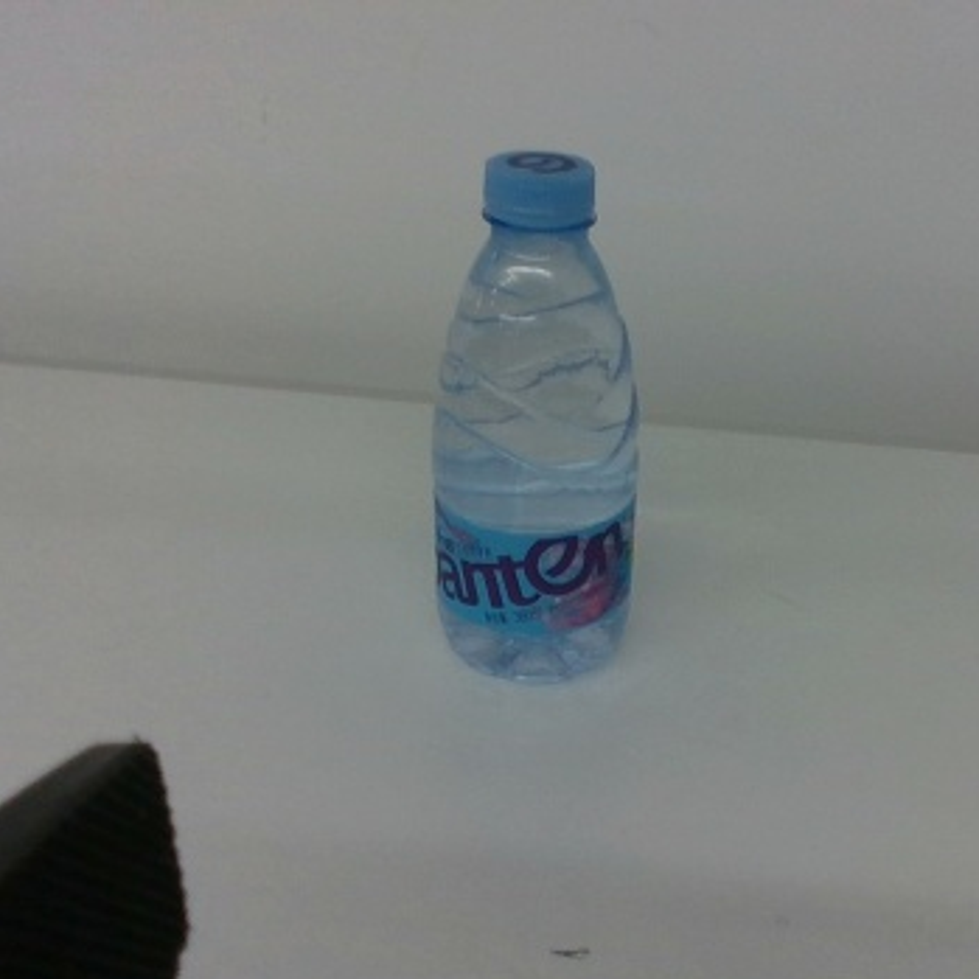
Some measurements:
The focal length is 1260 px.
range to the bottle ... 35.7 cm
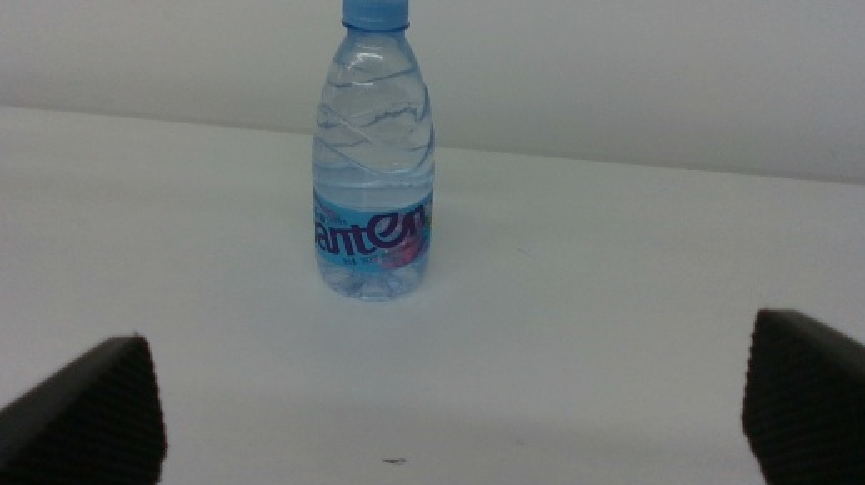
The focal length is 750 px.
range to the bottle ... 35.8 cm
